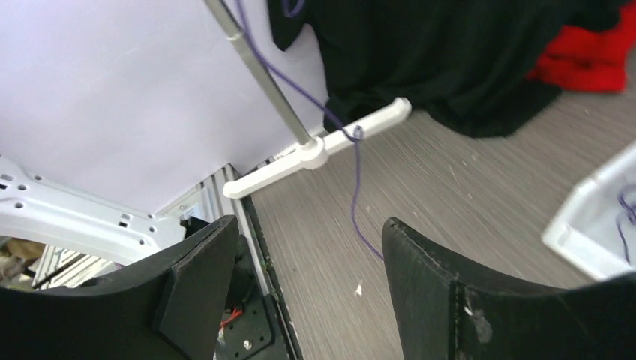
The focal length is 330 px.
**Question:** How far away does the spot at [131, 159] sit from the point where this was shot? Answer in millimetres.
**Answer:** 629 mm

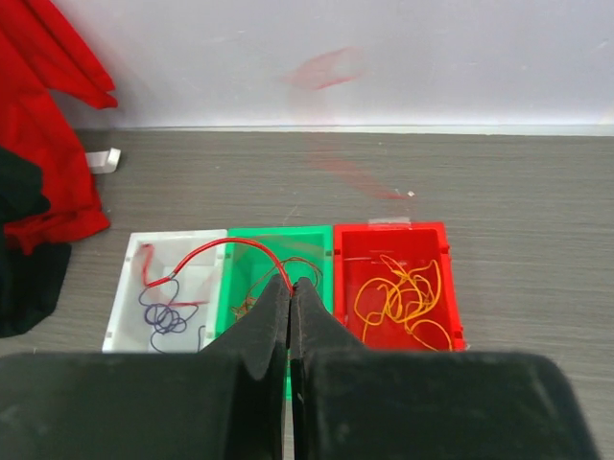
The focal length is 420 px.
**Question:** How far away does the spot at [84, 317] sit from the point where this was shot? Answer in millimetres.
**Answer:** 531 mm

